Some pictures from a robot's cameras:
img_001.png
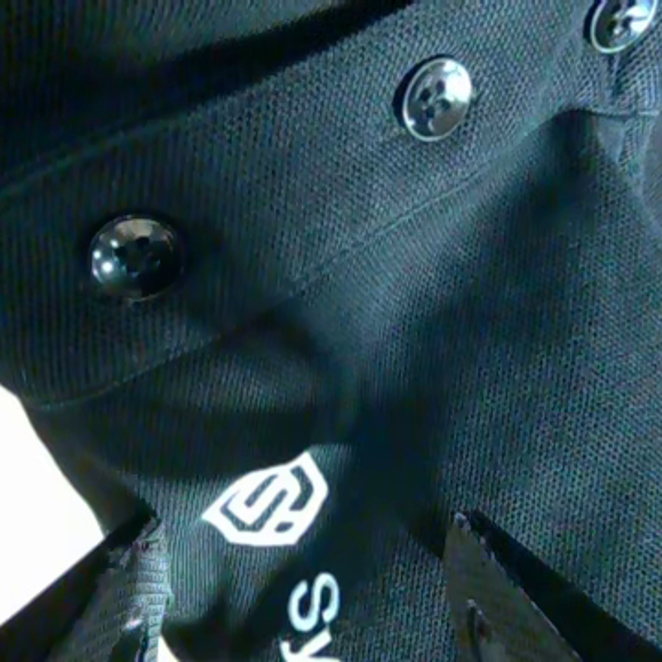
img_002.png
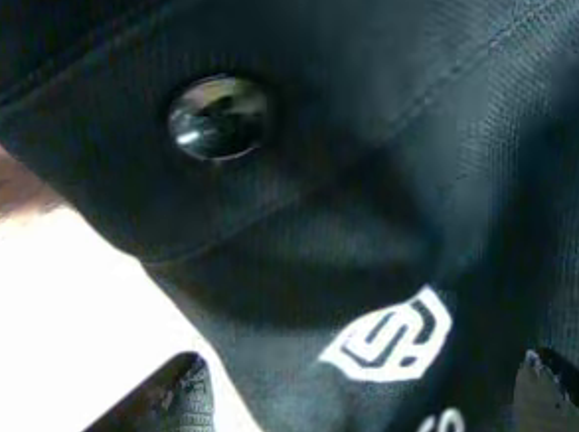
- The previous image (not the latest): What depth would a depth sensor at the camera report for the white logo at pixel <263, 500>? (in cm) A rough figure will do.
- Looking through the camera, the white logo at pixel <263, 500> is about 10 centimetres away.
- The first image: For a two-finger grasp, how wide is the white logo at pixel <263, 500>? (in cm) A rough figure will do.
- In reality, the white logo at pixel <263, 500> is 2 centimetres wide.
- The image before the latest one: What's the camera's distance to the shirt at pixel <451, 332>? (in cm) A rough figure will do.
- Along the camera's viewing axis, the shirt at pixel <451, 332> is 10 centimetres out.
